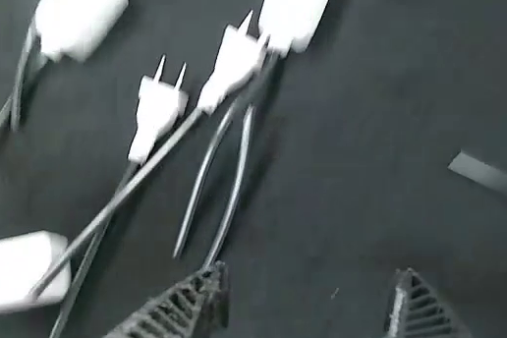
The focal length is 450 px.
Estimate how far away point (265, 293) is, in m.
0.206
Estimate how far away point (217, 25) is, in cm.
23.4
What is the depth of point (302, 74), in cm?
22.4
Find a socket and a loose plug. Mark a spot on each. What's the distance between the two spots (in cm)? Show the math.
Socket: pixel (294, 3), depth ≈ 22.3 cm
Loose plug: pixel (157, 106), depth ≈ 22.2 cm
Difference in the image plane ≈ 8.5 cm
Depth difference = 22.3 - 22.2 = 0.1 cm
Total distance = √(difference in the image plane² + depth difference²) = √(8.5² + 0.1²) = 8.5 cm
